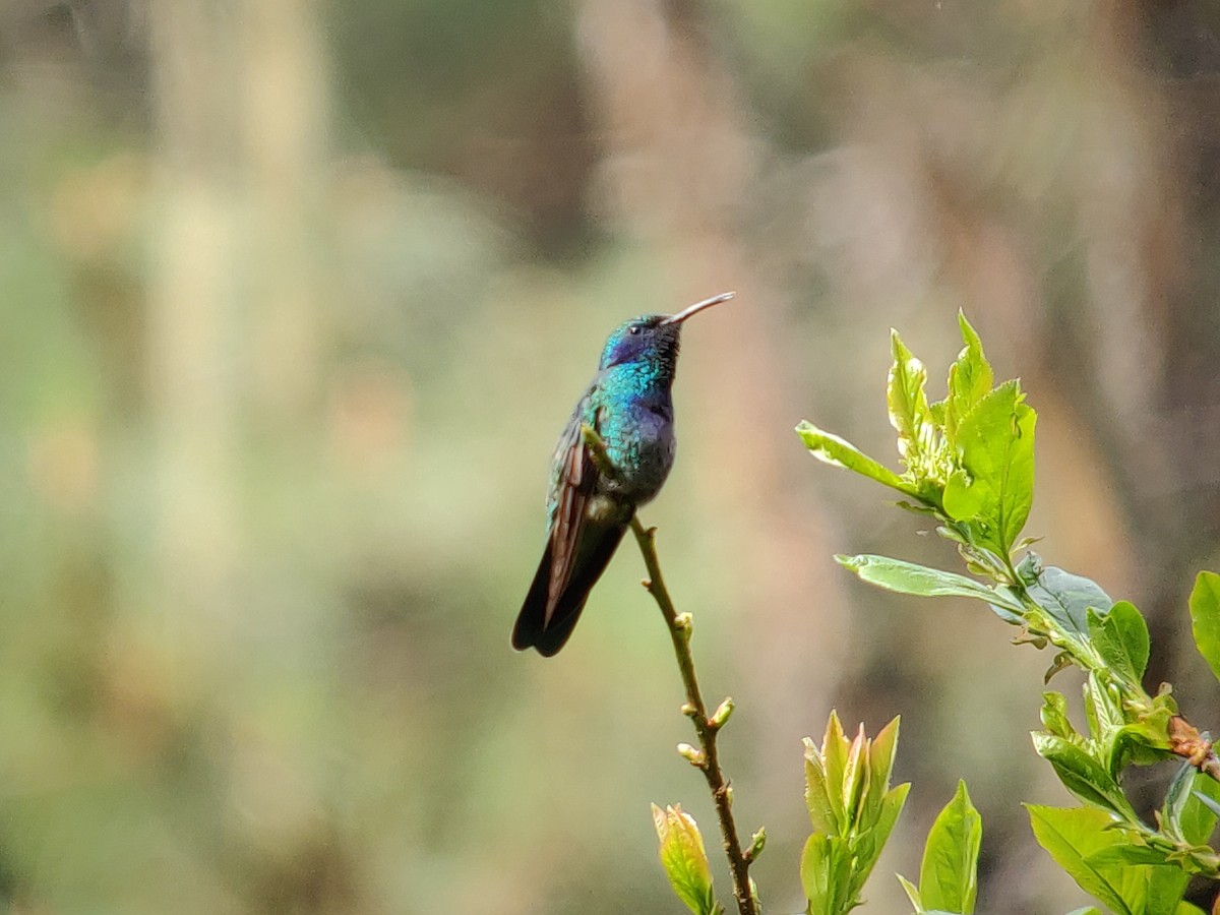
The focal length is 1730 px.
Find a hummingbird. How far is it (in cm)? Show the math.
Location: (600, 486)
Edge pixels: (537, 647), (666, 315)
Span in pixels = sqrt((666 - 537)**2 + (647 - 315)**2) = 356 px
True span ~ 10.5 cm
Depth = focal length * true span / span in pixels = 1730 * 10.5 / 356 = 51.0 cm
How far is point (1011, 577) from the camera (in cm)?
34.8
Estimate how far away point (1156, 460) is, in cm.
68.9
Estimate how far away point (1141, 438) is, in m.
0.69
